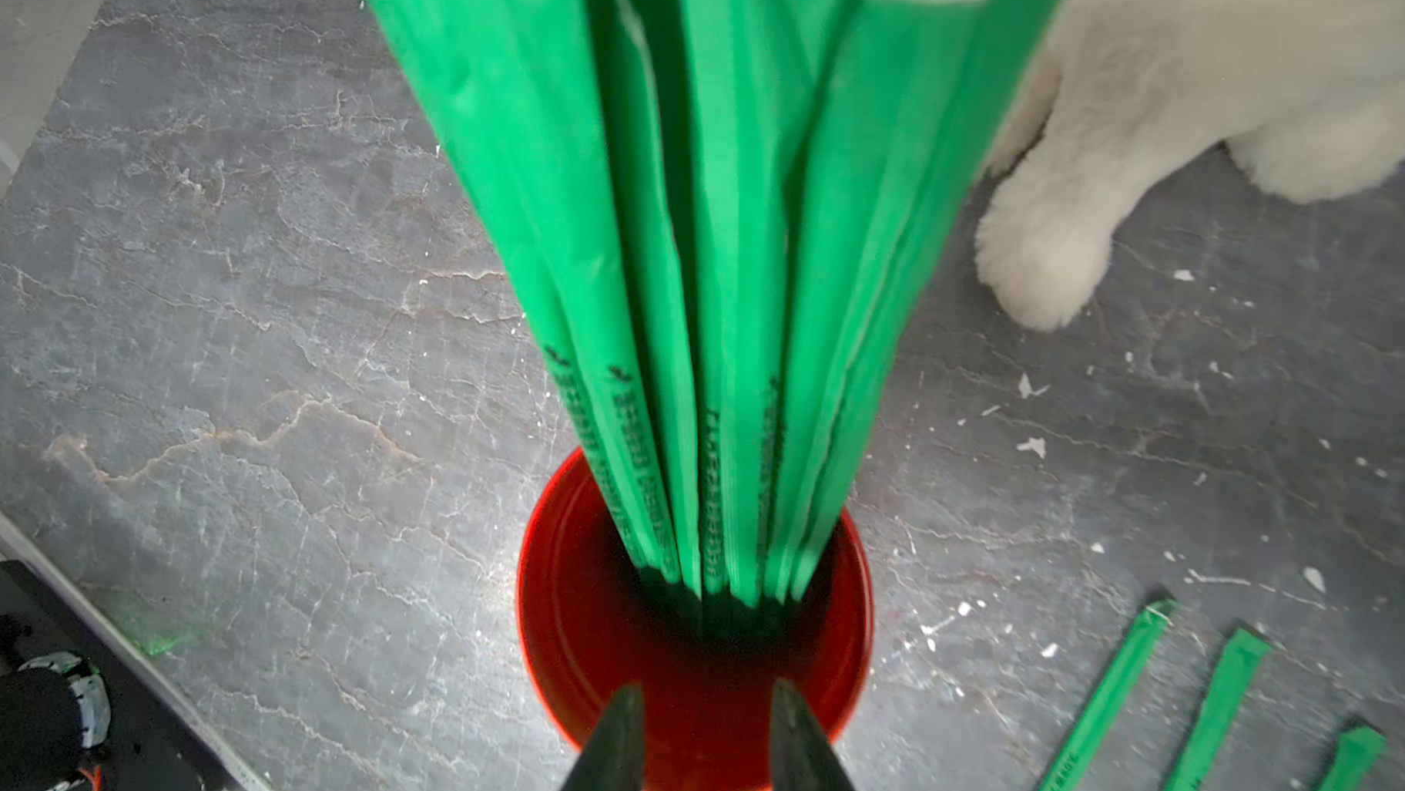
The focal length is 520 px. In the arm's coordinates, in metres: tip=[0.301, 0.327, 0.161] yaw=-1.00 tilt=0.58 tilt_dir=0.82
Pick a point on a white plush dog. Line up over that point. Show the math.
White plush dog: at (1275, 52)
Going straight down, the gripper lands at: (765, 566)
Gap right in the picture ≈ 0.136 m
Gap up in the picture ≈ 0.141 m
Picture right, in the arm's axes = (cos(yaw), sin(yaw)) = (cos(-1.00), sin(-1.00)) = (0.540, -0.841)
Picture up, in the arm's axes = (-sin(yaw), cos(yaw)) = (0.841, 0.540)
Move = gap right * picture right + gap up * picture up = 0.136 * (0.540, -0.841) + 0.141 * (0.841, 0.540) = (0.192, -0.038) m
New position = tip + move = (0.301, 0.327) + (0.192, -0.038) = (0.493, 0.289) m
Distance to move = sqrt(0.192^2 + (-0.038)^2) = 0.196 m
Already lined up (within 0.02 m)? 0.196 >= 0.02, so no
